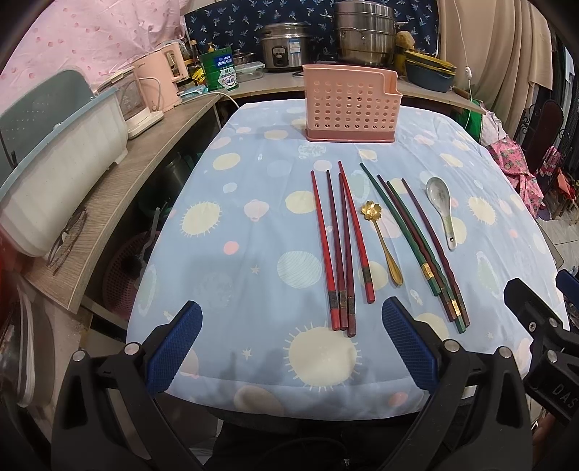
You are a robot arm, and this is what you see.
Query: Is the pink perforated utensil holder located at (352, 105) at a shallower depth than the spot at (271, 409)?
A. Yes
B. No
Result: B
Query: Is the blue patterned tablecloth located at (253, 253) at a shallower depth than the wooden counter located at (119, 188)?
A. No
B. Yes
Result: B
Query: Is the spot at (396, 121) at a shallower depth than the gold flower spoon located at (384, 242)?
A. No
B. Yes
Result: A
